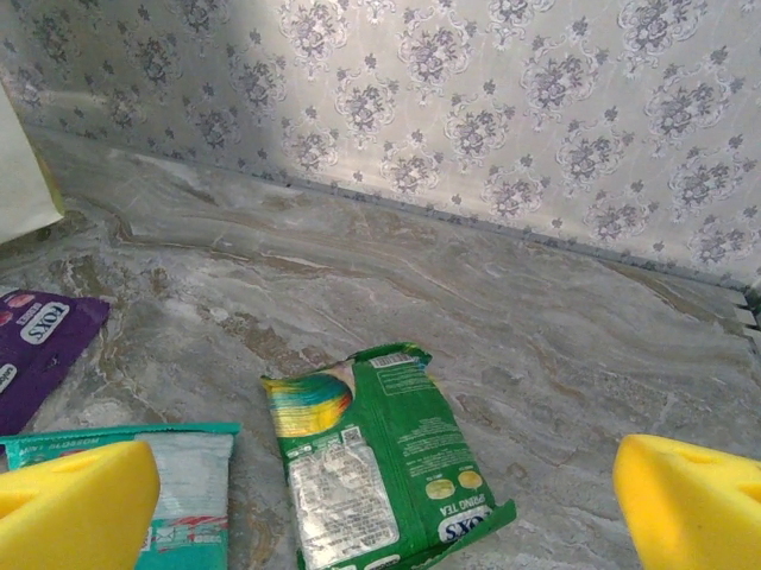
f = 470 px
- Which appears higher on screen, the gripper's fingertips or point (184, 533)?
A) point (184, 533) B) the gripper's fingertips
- B
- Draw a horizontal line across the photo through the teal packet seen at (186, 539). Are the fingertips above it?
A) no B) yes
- B
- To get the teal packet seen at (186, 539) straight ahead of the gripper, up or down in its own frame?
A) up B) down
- B
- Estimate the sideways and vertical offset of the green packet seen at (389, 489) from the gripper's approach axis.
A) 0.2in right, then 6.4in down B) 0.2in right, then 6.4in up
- A
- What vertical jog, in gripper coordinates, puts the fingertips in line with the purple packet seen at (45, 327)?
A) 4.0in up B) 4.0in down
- B
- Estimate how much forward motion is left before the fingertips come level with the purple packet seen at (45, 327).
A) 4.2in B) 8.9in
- B
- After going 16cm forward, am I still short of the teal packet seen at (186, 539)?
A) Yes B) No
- B
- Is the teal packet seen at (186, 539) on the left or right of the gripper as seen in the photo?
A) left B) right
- A
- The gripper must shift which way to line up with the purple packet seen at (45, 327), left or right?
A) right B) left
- B
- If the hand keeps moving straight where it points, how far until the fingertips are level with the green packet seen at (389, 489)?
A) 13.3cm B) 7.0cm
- A
